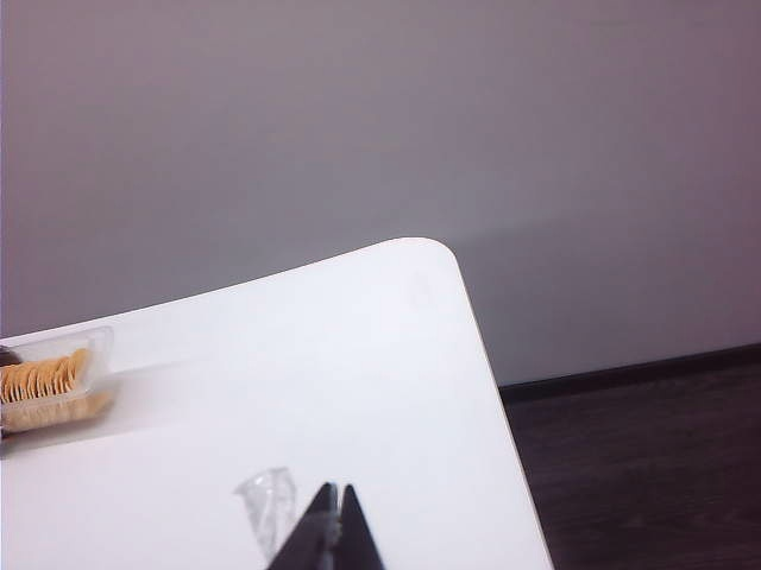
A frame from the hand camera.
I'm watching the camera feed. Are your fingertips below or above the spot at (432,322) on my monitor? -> below
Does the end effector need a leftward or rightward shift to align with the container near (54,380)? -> left
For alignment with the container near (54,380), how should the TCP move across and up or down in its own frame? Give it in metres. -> left 0.220 m and down 0.166 m
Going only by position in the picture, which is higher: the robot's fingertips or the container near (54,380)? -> the container near (54,380)
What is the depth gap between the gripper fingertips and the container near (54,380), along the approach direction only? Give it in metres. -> about 0.211 m
